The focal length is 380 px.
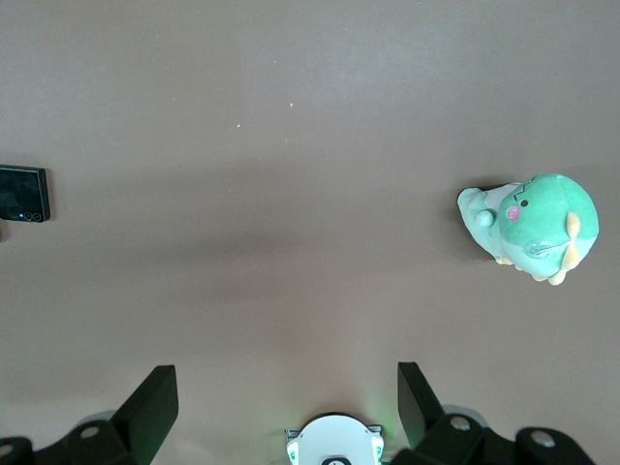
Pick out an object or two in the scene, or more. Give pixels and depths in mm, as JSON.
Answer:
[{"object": "phone", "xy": [23, 194], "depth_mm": 564}]

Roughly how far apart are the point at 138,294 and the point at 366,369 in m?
0.42

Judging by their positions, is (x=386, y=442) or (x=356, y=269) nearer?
(x=356, y=269)

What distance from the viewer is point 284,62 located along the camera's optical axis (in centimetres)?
51.8

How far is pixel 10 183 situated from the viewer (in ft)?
1.83

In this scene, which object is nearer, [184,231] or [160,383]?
[160,383]

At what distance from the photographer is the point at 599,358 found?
0.67m

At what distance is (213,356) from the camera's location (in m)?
0.67

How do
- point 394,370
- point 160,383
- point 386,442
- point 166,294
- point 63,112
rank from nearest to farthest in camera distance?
point 160,383, point 63,112, point 166,294, point 394,370, point 386,442

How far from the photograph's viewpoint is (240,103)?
536mm

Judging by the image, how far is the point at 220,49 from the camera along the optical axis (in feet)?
1.68

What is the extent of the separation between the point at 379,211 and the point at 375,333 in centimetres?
22.1

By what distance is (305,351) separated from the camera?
66.9cm

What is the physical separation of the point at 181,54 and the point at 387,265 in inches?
17.32

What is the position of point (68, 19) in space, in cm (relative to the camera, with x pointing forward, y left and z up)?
(50.1, 32.9, 28.9)

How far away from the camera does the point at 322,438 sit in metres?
0.68

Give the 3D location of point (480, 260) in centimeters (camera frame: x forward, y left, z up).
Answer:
(61.3, -27.6, -4.3)

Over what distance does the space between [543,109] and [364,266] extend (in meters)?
0.35
